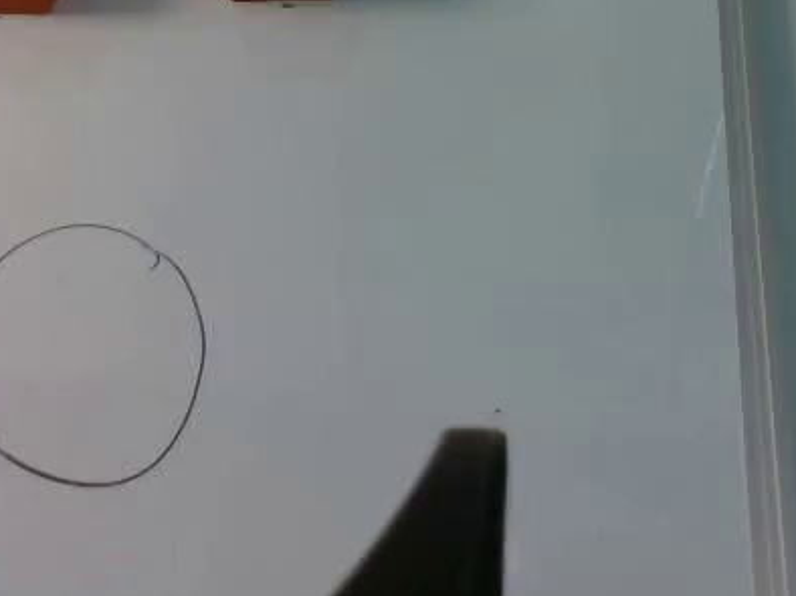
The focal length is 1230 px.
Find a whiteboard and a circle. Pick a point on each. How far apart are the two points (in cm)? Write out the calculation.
Whiteboard: pixel (433, 194), depth ≈ 49.0 cm
Circle: pixel (75, 354), depth ≈ 44.9 cm
Gap in the image plane ≈ 13.7 cm
Depth gap = 49.0 - 44.9 = 4.1 cm
Total distance = √(gap in the image plane² + depth gap²) = √(13.7² + 4.1²) = 14.3 cm
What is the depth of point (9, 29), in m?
0.57
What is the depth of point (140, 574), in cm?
39.5
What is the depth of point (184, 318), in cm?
45.6
